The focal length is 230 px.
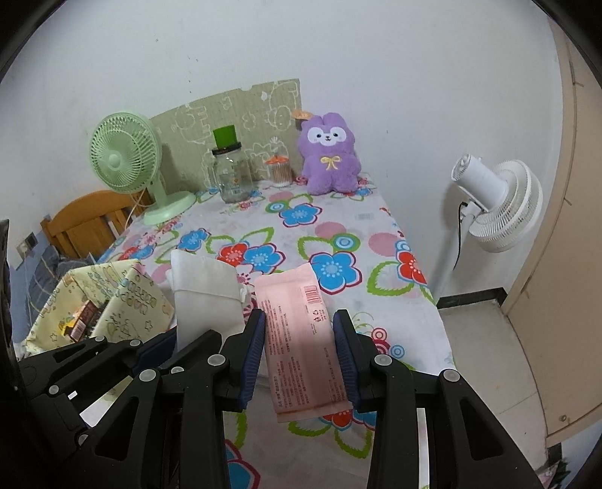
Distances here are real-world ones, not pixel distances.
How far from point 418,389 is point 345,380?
30 millimetres

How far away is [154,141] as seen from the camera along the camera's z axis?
39.2 cm

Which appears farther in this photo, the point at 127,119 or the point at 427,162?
the point at 427,162

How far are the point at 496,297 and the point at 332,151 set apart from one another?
1288mm

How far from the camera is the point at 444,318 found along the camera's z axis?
1000 millimetres

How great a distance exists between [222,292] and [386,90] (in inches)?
24.91

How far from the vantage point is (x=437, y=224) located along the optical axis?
0.712 m

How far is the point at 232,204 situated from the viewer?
54.3 centimetres

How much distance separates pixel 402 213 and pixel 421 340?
22.76 inches

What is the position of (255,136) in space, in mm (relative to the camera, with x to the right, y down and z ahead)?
(-121, -336, 571)

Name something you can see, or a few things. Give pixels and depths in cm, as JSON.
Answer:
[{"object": "pink pack", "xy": [301, 330], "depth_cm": 11.6}]

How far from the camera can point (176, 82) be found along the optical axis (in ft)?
1.470

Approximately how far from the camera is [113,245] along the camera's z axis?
0.489m

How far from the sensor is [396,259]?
317mm

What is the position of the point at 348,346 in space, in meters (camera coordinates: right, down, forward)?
(0.020, 0.036, 0.088)

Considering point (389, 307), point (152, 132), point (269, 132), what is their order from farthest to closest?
point (269, 132) > point (152, 132) > point (389, 307)

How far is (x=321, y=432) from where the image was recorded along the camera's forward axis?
0.158 meters

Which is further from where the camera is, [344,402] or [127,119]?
[127,119]
